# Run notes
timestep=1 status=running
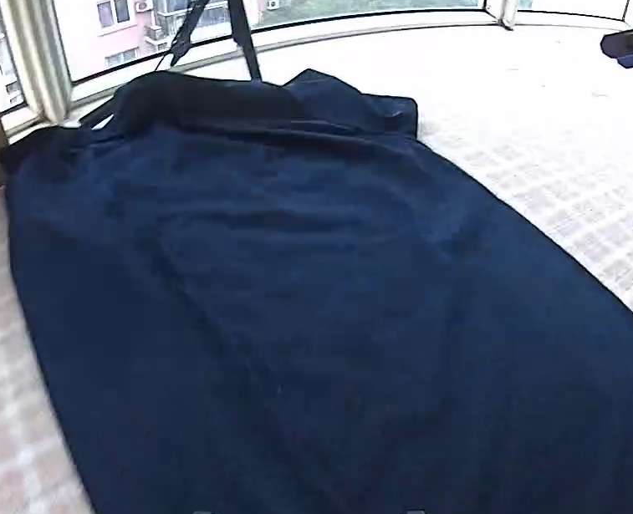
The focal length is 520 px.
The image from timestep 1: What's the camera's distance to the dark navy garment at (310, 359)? The camera sees the dark navy garment at (310, 359) at a depth of 0.312 metres.
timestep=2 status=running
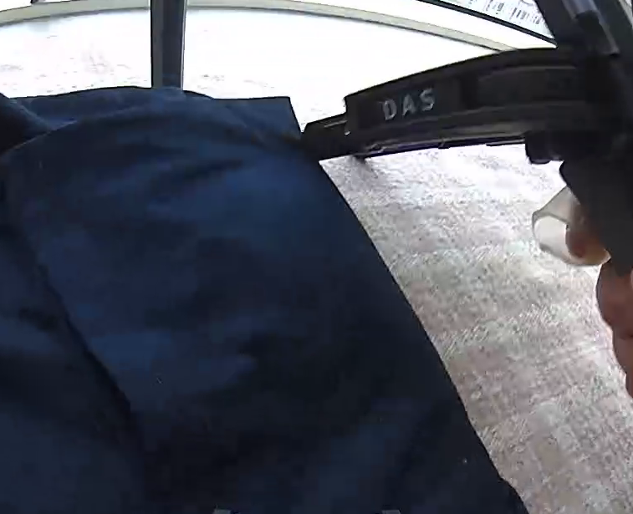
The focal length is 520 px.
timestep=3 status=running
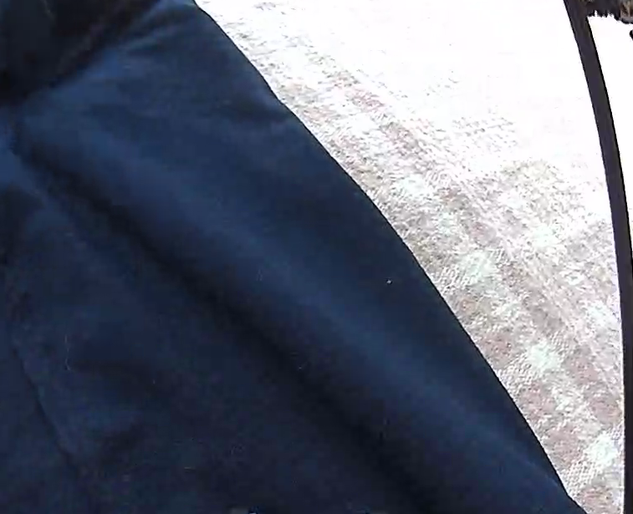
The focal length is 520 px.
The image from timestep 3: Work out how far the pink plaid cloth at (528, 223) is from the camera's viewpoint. The depth of the pink plaid cloth at (528, 223) is 0.201 metres.
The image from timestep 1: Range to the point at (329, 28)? The point at (329, 28) appears at a camera distance of 0.772 metres.
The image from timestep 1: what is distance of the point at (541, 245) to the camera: The distance between the lens and the point at (541, 245) is 0.407 metres.
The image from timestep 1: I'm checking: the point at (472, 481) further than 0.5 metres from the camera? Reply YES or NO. NO
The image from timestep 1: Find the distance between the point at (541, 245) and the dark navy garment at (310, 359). The distance separating the point at (541, 245) and the dark navy garment at (310, 359) is roughly 0.228 metres.
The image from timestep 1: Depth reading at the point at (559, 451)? The point at (559, 451) has a depth from the camera of 0.269 metres.
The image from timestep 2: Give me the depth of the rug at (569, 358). By my estimate, the rug at (569, 358) is 0.193 metres from the camera.
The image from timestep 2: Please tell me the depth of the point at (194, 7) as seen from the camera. Measured from the camera, the point at (194, 7) is 0.311 metres away.
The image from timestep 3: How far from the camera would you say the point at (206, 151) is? Measured from the camera, the point at (206, 151) is 0.188 metres away.
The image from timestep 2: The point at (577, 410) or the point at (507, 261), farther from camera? In terms of distance to the camera, between the point at (577, 410) and the point at (507, 261) the larger belongs to the point at (507, 261).
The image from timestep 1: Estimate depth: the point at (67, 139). The camera sees the point at (67, 139) at a depth of 0.490 metres.
